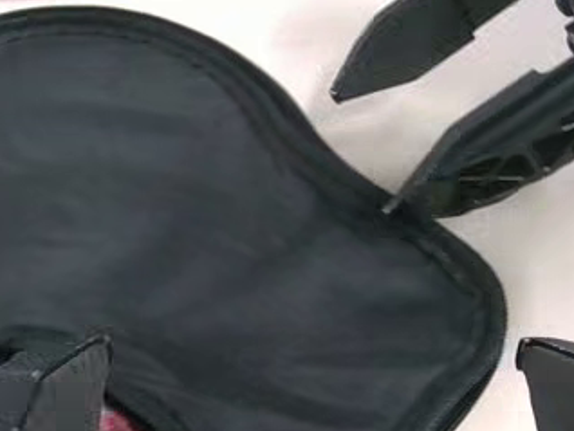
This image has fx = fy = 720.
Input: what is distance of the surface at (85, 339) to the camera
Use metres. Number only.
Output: 0.099
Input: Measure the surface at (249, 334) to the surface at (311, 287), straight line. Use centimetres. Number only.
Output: 2.5
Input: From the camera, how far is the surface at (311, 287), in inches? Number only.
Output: 8.5
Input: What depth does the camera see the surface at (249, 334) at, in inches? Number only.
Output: 8.1
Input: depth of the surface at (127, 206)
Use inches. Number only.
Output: 9.3
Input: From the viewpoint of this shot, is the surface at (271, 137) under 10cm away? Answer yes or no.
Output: No.
